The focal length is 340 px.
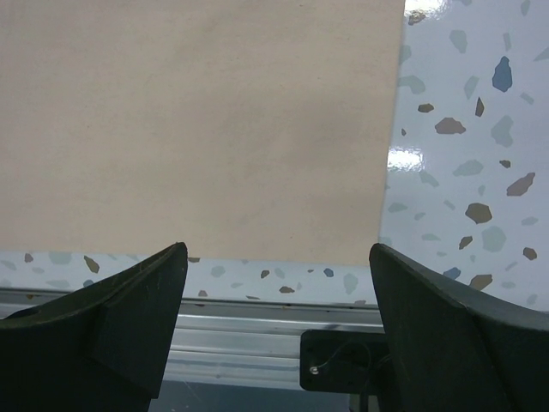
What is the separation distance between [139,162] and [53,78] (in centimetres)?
8.3

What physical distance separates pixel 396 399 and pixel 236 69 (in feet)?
0.912

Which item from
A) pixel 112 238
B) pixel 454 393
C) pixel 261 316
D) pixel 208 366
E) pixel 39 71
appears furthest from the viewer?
pixel 208 366

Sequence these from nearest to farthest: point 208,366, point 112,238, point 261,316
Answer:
point 112,238, point 261,316, point 208,366

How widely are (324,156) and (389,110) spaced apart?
5.5 centimetres

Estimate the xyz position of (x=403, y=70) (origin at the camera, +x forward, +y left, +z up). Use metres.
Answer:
(0.225, -0.082, 0.094)

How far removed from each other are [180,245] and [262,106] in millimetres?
136

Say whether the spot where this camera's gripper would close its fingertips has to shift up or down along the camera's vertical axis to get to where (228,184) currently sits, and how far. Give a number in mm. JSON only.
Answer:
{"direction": "up", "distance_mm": 39}

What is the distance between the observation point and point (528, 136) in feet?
0.770

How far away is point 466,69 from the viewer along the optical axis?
0.728ft

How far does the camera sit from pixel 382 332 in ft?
1.025

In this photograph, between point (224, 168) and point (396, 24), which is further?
point (224, 168)

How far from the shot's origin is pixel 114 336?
0.279 feet

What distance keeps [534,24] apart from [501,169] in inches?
3.68

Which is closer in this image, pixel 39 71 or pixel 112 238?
pixel 39 71

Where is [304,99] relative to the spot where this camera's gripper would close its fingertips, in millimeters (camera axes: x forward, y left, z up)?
(87, -18, 96)

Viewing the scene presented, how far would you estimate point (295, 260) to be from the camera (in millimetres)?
289

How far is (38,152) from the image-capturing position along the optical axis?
26.9 cm

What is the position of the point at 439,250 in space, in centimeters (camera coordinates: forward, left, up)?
(27.5, -13.0, -3.2)

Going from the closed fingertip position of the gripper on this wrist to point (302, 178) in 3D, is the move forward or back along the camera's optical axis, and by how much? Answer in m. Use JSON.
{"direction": "forward", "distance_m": 0.110}

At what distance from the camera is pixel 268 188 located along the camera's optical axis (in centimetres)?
26.5

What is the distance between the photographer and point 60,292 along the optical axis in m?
0.330

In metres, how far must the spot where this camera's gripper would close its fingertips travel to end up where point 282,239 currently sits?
0.133

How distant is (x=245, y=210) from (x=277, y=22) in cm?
13.7

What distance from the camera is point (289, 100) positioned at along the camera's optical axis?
238mm

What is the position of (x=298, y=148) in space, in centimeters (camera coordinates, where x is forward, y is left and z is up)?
(25.1, -1.2, 4.6)

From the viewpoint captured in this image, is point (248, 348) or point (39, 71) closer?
point (39, 71)
